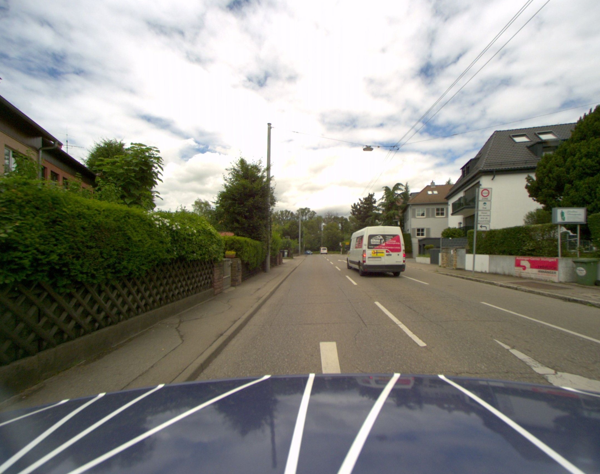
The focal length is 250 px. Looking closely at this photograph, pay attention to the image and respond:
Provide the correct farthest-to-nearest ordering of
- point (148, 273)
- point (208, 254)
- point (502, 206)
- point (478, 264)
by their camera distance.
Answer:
point (502, 206) → point (478, 264) → point (208, 254) → point (148, 273)

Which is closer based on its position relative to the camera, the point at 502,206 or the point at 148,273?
the point at 148,273

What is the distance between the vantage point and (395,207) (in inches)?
1602

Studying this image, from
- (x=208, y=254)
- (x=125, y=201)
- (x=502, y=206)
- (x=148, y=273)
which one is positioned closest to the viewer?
(x=148, y=273)

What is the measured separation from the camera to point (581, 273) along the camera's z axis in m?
8.23

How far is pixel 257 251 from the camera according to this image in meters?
11.7

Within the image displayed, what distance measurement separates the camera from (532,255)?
9940 millimetres

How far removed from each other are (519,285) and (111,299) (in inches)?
455

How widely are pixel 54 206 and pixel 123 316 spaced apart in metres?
1.76

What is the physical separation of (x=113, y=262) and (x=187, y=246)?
6.45ft

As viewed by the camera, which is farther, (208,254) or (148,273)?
(208,254)

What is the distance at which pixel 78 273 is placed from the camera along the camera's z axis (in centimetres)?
304

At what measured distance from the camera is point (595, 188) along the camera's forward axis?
887 centimetres

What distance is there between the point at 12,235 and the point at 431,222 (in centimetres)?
3996

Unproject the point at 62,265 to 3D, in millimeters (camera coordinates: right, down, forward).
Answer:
(-2589, 319, 2878)

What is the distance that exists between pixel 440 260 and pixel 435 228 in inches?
800

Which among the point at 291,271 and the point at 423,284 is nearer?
the point at 423,284

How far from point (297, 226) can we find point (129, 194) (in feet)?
132

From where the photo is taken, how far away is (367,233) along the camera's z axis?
11.2m

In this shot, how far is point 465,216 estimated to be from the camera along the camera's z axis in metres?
24.3

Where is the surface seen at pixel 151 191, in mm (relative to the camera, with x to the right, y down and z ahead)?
(-6928, -2113, 12283)

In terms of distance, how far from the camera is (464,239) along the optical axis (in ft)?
57.6

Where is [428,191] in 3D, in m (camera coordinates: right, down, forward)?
(19.58, -6.82, 37.45)
